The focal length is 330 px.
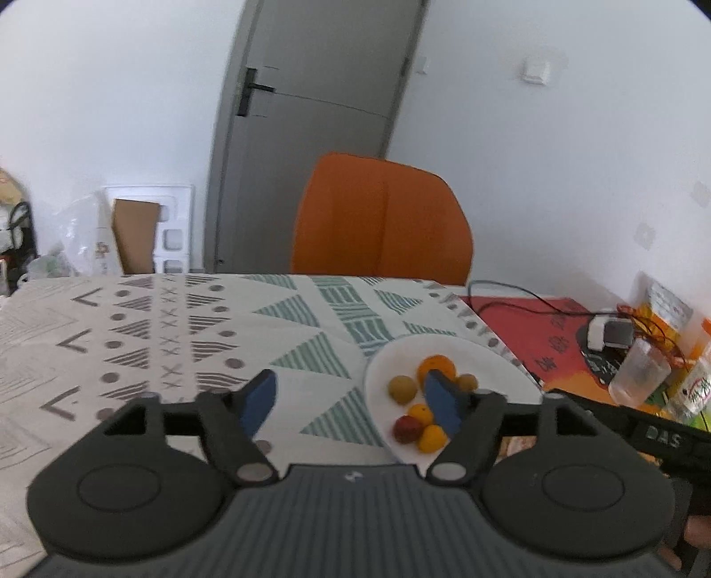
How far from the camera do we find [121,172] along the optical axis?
1.175 metres

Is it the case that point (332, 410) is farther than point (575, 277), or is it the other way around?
point (575, 277)

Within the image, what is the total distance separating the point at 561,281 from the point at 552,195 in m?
0.253

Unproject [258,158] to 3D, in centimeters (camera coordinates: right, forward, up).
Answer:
(-44.6, 141.5, 65.7)

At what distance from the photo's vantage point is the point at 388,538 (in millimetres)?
42

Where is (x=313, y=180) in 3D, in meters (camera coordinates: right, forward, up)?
(-0.081, 0.646, 0.242)

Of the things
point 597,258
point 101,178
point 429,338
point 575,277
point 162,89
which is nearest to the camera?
point 429,338

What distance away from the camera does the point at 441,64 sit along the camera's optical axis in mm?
1191

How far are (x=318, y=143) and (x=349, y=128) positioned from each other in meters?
0.171

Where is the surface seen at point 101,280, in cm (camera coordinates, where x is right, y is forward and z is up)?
(-33.4, 34.6, 2.4)

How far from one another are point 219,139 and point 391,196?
3.254 ft

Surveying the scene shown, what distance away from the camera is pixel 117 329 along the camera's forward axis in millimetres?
288

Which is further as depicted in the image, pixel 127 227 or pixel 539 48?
pixel 127 227

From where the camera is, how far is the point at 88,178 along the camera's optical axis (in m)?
1.103

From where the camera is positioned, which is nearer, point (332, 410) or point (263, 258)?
point (332, 410)

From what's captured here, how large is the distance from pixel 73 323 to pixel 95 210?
1206mm

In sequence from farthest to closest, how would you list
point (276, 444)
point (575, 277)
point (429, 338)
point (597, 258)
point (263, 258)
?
point (263, 258), point (575, 277), point (597, 258), point (429, 338), point (276, 444)

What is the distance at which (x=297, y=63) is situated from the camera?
122.0 cm

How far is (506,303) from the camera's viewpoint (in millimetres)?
593

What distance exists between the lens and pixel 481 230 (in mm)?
1096

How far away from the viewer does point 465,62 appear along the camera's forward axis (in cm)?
105.5

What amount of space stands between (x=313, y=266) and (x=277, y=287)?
22.7cm

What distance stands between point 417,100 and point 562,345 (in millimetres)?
1343
